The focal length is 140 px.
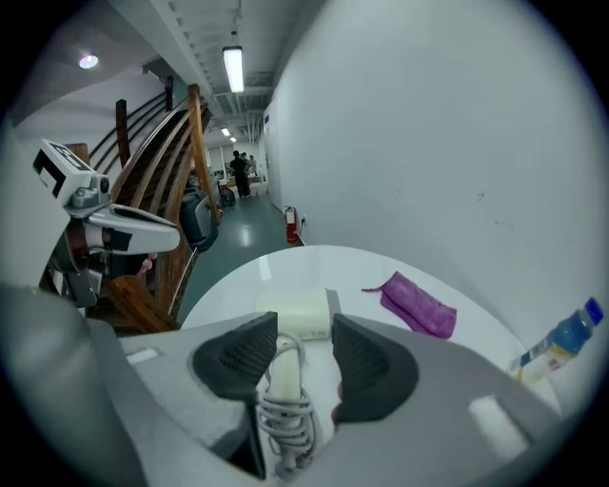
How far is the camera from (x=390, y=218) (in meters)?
0.492

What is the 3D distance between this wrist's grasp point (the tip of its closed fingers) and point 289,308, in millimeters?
82

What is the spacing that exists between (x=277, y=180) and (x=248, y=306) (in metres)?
2.764

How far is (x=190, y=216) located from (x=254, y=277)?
172.3cm

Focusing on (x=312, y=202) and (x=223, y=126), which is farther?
(x=223, y=126)

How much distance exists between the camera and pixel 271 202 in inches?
150.84

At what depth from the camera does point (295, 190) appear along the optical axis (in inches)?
65.44

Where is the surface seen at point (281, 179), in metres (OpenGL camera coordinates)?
(-0.423, 1.073, -2.366)

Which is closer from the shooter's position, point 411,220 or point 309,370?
point 309,370

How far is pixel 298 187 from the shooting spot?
1.552 meters

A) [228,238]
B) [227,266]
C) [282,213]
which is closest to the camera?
[227,266]

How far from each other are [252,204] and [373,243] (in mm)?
3804

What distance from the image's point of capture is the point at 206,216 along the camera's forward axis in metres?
1.773

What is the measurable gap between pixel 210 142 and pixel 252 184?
2156 mm

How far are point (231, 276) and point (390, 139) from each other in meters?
0.660

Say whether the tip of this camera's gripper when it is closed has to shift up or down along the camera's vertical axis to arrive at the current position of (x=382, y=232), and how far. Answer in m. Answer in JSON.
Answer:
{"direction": "up", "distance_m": 0.087}

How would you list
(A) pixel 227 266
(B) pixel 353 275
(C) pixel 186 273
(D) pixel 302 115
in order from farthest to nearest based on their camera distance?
(A) pixel 227 266 → (C) pixel 186 273 → (D) pixel 302 115 → (B) pixel 353 275

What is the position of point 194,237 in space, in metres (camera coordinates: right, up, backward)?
(-1.422, 0.045, -1.573)

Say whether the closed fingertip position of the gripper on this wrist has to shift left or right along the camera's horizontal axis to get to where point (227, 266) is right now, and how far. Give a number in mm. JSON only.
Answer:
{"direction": "left", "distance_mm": 919}

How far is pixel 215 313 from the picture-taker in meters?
0.240

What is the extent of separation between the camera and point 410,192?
0.389m

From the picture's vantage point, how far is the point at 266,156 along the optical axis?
3.035 metres

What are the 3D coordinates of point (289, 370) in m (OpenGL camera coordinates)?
(-0.019, -0.159, -0.140)

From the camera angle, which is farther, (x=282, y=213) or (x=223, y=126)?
(x=223, y=126)

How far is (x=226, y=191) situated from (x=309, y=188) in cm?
320.9

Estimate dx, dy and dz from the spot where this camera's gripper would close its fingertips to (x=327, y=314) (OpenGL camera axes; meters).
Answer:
(0.036, -0.043, -0.067)

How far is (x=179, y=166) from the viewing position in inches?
54.00
